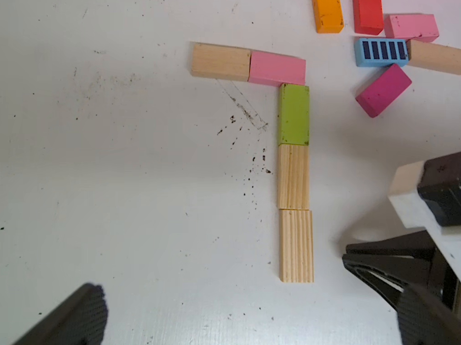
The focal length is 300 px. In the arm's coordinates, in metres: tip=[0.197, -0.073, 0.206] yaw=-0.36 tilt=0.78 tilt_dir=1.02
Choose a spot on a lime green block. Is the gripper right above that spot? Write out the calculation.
Lime green block: pixel (293, 92)
Spot straight below the gripper: (216, 250)
Error right in the image ≈ 0.072 m
Error up in the image ≈ 0.144 m
Image right, in the arm's axes = (cos(yaw), sin(yaw)) = (cos(-0.36), sin(-0.36)) = (0.936, -0.352)
Image up, in the arm's axes = (-sin(yaw), cos(yaw)) = (0.352, 0.936)
Move = error right * image right + error up * image up = 0.072 * (0.936, -0.352) + 0.144 * (0.352, 0.936) = (0.118, 0.109) m
Target = tip + move = (0.197, -0.073) + (0.118, 0.109) = (0.315, 0.036) m
Length of the move = sqrt(0.118^2 + 0.109^2) = 0.161 m
Lined up (within 0.02 m)? 0.161 >= 0.02, so no
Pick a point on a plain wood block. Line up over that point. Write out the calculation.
Plain wood block: pixel (293, 177)
Spot straight below the gripper: (216, 250)
Error right in the image ≈ 0.070 m
Error up in the image ≈ 0.062 m
Image right, in the arm's axes = (cos(yaw), sin(yaw)) = (cos(-0.36), sin(-0.36)) = (0.936, -0.352)
Image up, in the arm's axes = (-sin(yaw), cos(yaw)) = (0.352, 0.936)
Move = error right * image right + error up * image up = 0.070 * (0.936, -0.352) + 0.062 * (0.352, 0.936) = (0.087, 0.033) m
Target = tip + move = (0.197, -0.073) + (0.087, 0.033) = (0.284, -0.040) m
Length of the move = sqrt(0.087^2 + 0.033^2) = 0.093 m
Lined up already (within 0.02 m)? 0.093 >= 0.02, so no
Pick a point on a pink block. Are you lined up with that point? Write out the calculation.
Pink block: pixel (378, 96)
Spot straight below the gripper: (216, 250)
Error right in the image ≈ 0.167 m
Error up in the image ≈ 0.145 m
Image right, in the arm's axes = (cos(yaw), sin(yaw)) = (cos(-0.36), sin(-0.36)) = (0.936, -0.352)
Image up, in the arm's axes = (-sin(yaw), cos(yaw)) = (0.352, 0.936)
Move = error right * image right + error up * image up = 0.167 * (0.936, -0.352) + 0.145 * (0.352, 0.936) = (0.207, 0.077) m
Target = tip + move = (0.197, -0.073) + (0.207, 0.077) = (0.404, 0.004) m
Length of the move = sqrt(0.207^2 + 0.077^2) = 0.221 m
Lined up (within 0.02 m)? 0.221 >= 0.02, so no
